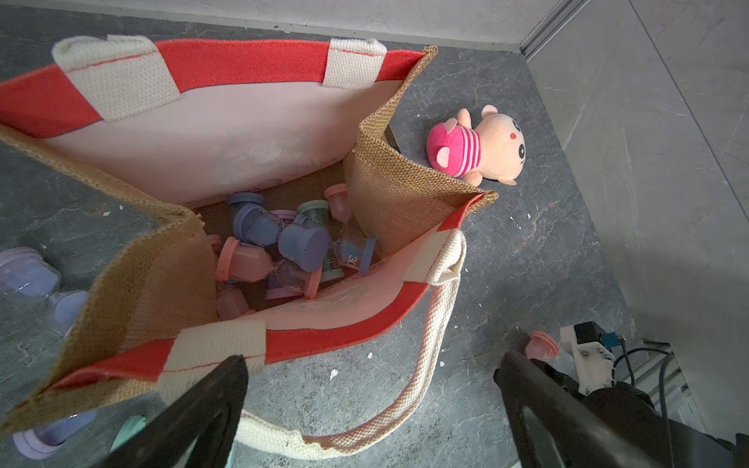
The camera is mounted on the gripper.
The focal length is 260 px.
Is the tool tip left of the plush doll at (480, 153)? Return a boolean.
True
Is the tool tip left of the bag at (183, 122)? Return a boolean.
False
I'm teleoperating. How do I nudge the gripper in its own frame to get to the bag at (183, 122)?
Left: 0.120 m, then up: 0.067 m, then forward: 0.113 m.
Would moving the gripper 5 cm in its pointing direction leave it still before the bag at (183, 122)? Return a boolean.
True
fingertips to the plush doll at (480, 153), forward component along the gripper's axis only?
0.373 m.
